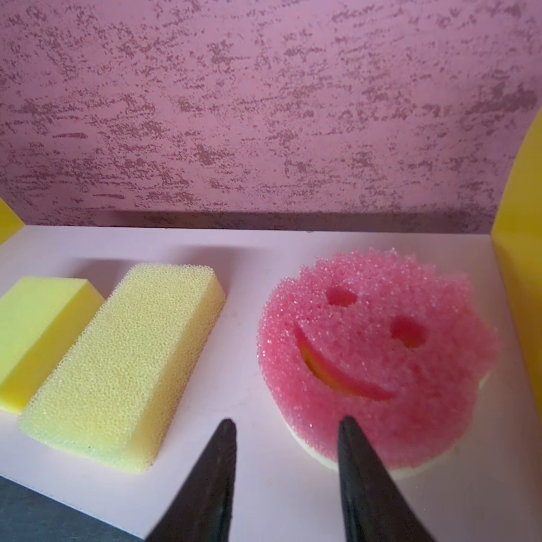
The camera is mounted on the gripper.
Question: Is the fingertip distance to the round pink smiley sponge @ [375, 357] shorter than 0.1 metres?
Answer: Yes.

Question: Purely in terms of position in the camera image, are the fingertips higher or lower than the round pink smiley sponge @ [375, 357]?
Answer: Lower.

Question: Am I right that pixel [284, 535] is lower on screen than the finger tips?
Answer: Yes.

